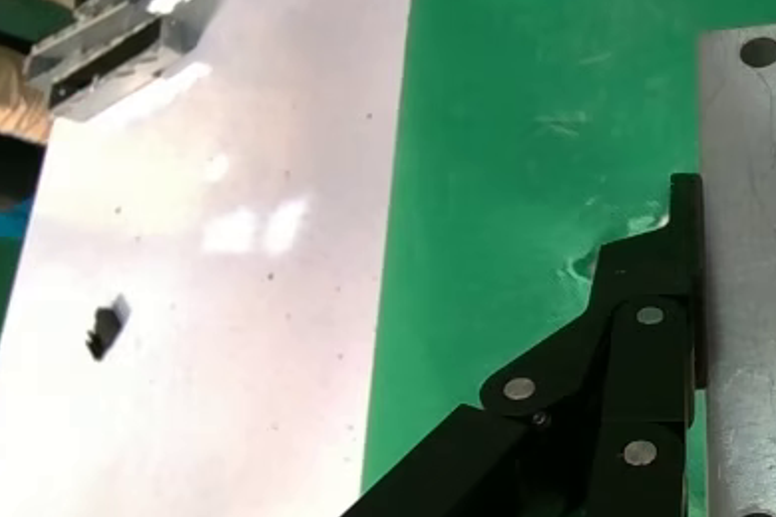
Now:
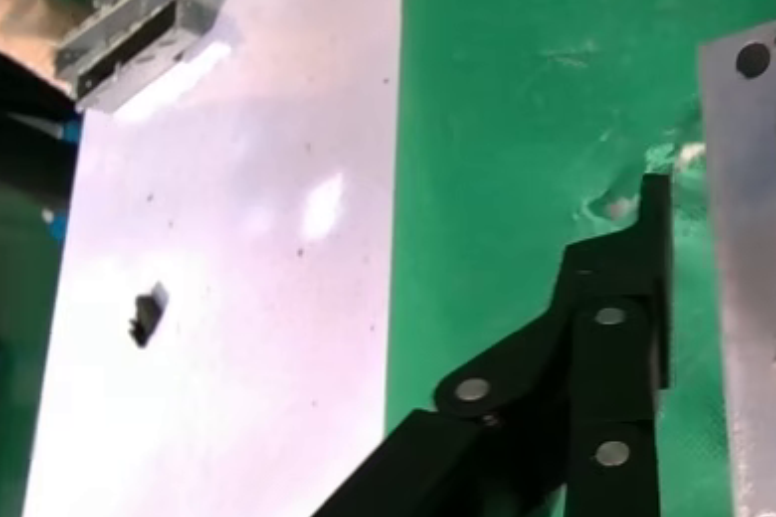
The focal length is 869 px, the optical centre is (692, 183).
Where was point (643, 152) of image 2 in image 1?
[626, 220]
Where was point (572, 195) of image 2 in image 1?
[557, 254]
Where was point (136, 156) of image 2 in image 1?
[105, 167]
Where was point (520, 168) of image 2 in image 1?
[511, 224]
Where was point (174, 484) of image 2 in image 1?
[121, 499]
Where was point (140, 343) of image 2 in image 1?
[96, 355]
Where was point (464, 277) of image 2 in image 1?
[452, 322]
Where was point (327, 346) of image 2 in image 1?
[292, 370]
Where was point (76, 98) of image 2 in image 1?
[48, 106]
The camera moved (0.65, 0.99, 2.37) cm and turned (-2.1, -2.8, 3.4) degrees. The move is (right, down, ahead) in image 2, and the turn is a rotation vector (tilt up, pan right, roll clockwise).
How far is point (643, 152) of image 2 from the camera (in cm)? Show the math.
Same point in image 1: (626, 220)
Lens distortion: small
With the camera's turn undone = (626, 220) rotated by (2.1, 2.8, -3.4) degrees = (670, 191)
Disparity in y = 191 - 152 = 39 px
Pixels from centre = 191 - 183 = 8 px
Depth = (focal length * move down - pixels from centre * move ahead) / disparity = (869 * 0.99 - 8 * 2.37) / 39 = (860.31 - 18.96) / 39 = 841.35 / 39 = 21.6 cm
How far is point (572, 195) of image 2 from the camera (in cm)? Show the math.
Same point in image 1: (557, 254)
Lens distortion: small
With the camera's turn undone = (557, 254) rotated by (2.1, 2.8, -3.4) degrees = (604, 228)
Disparity in y = 228 - 195 = 33 px
Pixels from centre = 228 - 183 = 45 px
Depth = (focal length * move down - pixels from centre * move ahead) / disparity = (869 * 0.99 - 45 * 2.37) / 33 = (860.31 - 106.65) / 33 = 753.66 / 33 = 22.8 cm
